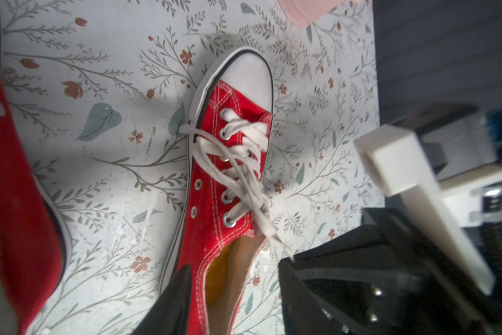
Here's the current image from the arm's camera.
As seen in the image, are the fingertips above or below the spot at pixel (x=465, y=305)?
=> Above
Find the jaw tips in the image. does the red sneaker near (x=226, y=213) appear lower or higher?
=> Higher
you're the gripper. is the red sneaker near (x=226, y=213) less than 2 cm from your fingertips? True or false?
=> False
